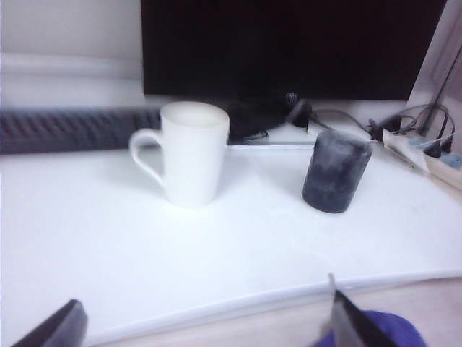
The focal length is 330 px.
is the gripper right of the black cup seen at 341,157
A: No
B: Yes
-> A
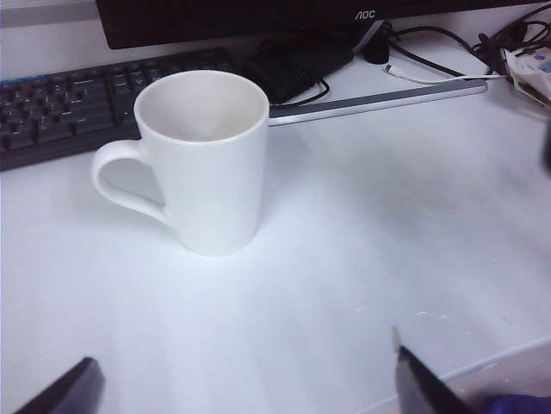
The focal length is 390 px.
is the gripper right of the white cup seen at 201,120
A: Yes
B: No
-> A
